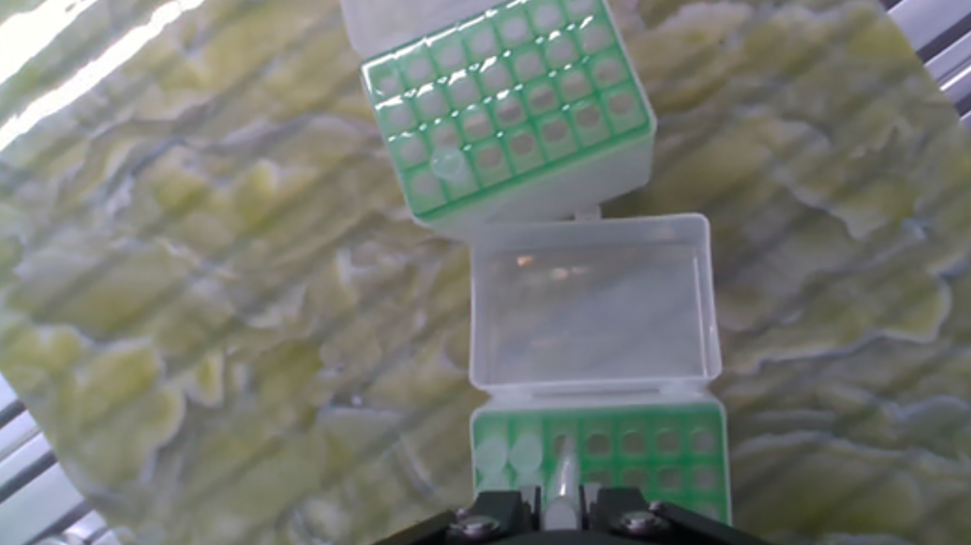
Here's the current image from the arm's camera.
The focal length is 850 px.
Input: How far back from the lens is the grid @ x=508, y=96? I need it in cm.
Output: Looks like 40.5 cm.
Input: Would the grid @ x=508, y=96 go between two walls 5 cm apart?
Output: nope
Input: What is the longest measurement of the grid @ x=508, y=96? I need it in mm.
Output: Best guess, 121 mm.
